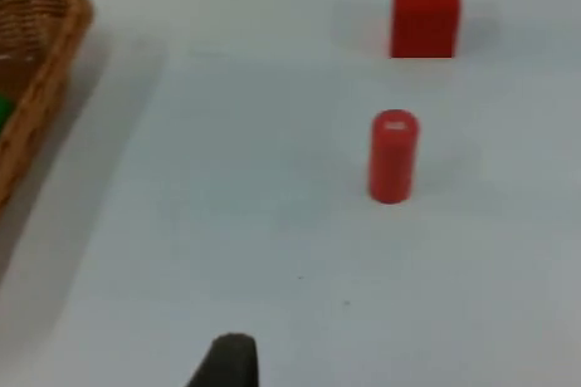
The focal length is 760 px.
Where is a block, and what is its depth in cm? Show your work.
Position in the image: (425, 18)
Edge pixels: (392, 12), (460, 12)
Apparent size = 460 - 392 = 68 px
True size: about 4.7 cm
Distance from the camera = focal length * true size / apparent size = 760 * 4.7 / 68 = 52.5 cm
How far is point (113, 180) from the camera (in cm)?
52.1
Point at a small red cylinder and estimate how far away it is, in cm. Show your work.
Position in the image: (395, 127)
Edge pixels: (371, 155), (413, 157)
Apparent size = sqrt((413 - 371)^2 + (157 - 155)^2) = 42 px
True size: about 2.5 cm
Distance from the camera = focal length * true size / apparent size = 760 * 2.5 / 42 = 45.2 cm
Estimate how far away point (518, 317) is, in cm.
43.2
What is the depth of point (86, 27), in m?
0.544
